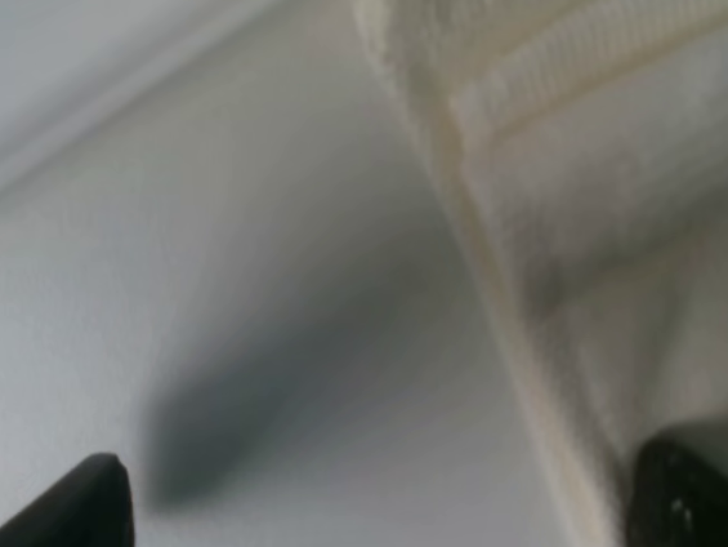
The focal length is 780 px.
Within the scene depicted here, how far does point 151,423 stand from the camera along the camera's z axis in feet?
0.376

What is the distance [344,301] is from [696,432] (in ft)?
0.162

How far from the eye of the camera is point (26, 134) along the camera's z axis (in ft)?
0.339

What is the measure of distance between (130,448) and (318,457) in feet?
0.092

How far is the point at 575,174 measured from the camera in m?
0.102

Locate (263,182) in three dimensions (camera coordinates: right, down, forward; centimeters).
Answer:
(-1.3, -1.2, 10.5)

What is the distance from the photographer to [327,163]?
10.4 centimetres

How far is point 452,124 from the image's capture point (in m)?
0.102

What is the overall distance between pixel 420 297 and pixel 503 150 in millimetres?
23

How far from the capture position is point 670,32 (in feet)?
0.321

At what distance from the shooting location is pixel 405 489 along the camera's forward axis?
11.7cm

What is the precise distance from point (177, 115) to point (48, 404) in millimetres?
47

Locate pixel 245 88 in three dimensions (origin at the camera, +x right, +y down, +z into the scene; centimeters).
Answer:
(-1.5, -2.4, 10.2)

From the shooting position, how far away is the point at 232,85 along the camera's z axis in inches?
4.00

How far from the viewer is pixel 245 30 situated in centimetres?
10.0

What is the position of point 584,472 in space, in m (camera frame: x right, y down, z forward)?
(0.030, 0.027, 0.109)

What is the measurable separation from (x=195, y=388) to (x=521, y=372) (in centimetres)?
4.6

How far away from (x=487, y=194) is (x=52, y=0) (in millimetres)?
60
